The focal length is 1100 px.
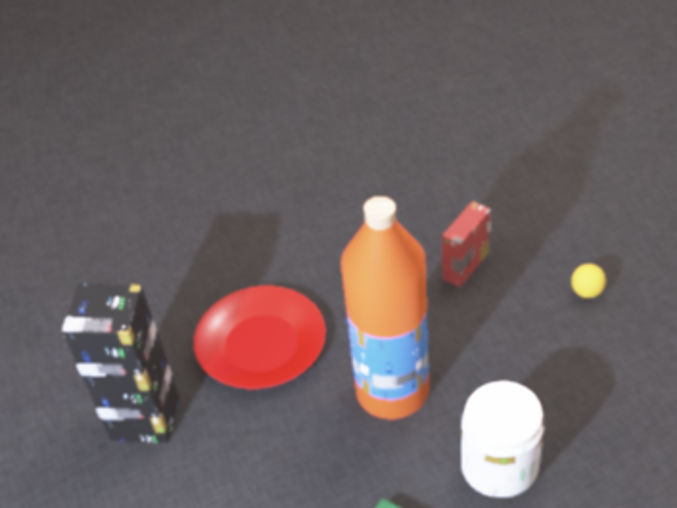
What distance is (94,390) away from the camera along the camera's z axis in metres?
1.242

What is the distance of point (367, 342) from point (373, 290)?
0.092 meters

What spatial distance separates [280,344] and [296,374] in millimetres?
66

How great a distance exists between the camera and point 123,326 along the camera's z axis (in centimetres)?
116.4

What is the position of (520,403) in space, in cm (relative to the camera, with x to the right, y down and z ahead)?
(19.7, 16.2, 117.3)

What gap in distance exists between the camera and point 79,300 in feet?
3.917

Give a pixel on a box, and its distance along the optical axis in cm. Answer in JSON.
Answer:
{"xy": [466, 244], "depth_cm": 139.7}

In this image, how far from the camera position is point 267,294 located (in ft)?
4.709

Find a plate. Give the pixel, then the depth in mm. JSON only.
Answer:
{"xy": [259, 336], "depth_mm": 1404}

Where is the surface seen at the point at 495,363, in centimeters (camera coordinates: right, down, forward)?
(19.5, 13.6, 135.0)

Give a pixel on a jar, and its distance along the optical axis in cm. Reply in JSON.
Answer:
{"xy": [501, 439], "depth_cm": 114.4}

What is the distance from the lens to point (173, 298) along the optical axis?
1464 millimetres

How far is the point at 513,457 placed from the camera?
1.154 metres

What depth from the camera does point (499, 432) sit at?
3.775 feet

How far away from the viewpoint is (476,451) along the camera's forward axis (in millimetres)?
1169
